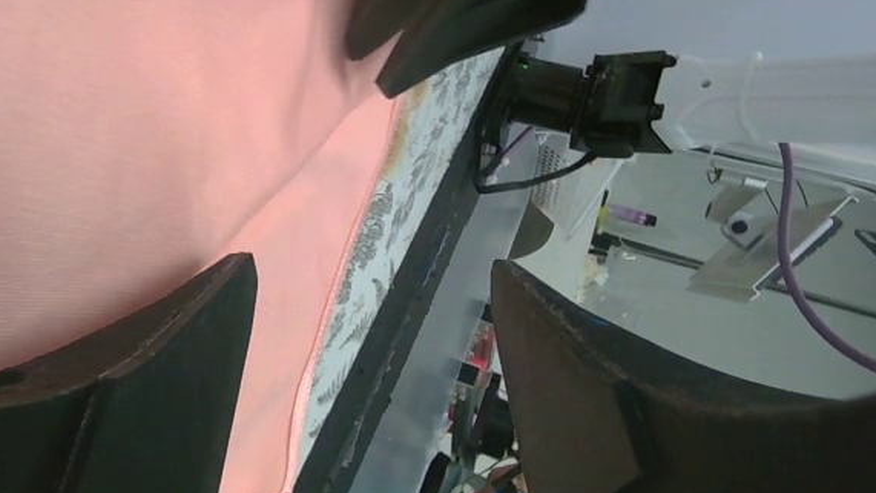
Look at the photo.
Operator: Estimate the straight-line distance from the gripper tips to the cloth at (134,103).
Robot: I'd put it at 6.7 cm.
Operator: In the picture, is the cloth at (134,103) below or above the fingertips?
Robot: In the picture, the cloth at (134,103) is above the fingertips.
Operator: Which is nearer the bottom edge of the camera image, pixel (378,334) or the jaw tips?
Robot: Pixel (378,334) is nearer the bottom of the camera image than the jaw tips.
